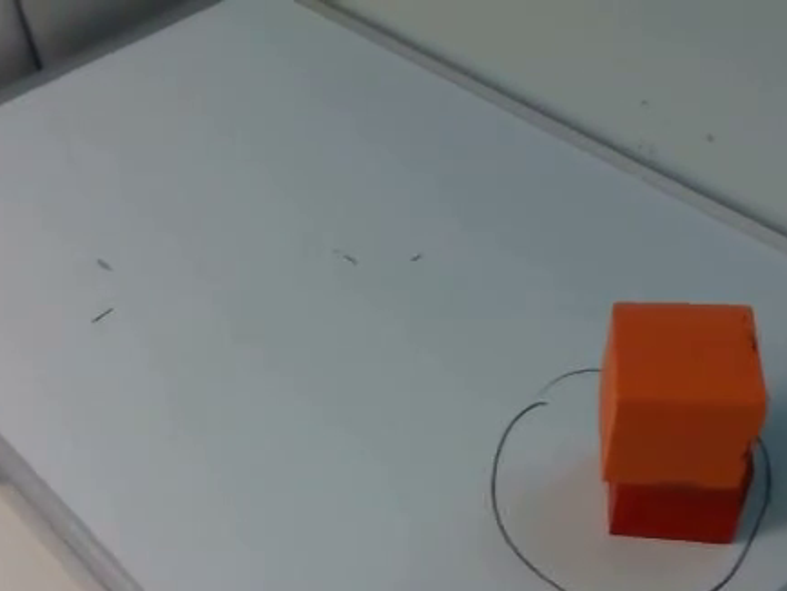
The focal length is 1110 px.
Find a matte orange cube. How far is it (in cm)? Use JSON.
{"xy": [680, 388], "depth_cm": 39.0}
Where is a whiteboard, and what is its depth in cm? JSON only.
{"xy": [245, 281], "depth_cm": 59.7}
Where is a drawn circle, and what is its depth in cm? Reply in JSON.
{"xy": [548, 494], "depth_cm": 49.0}
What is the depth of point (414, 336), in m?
0.560
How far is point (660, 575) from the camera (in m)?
0.459
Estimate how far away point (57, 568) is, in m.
0.490
